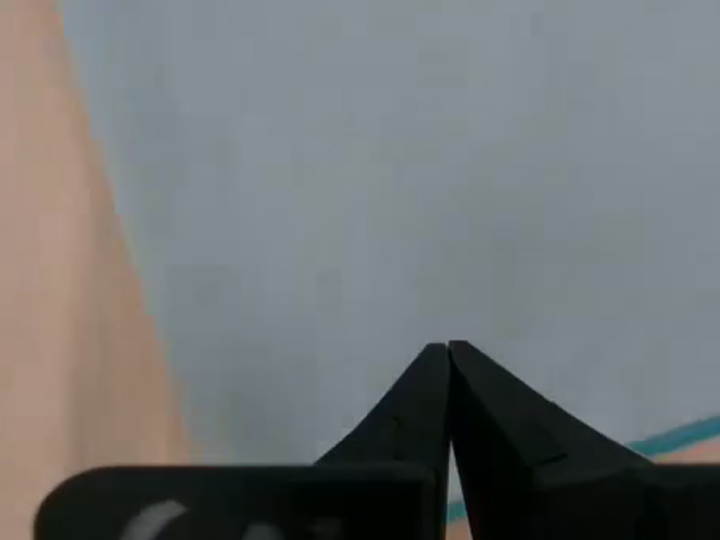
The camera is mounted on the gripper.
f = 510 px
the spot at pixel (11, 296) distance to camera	5.5in
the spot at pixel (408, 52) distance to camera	5.4in
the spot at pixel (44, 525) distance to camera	1.5in
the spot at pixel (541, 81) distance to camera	5.4in
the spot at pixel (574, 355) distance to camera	5.5in
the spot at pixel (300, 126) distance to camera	5.4in
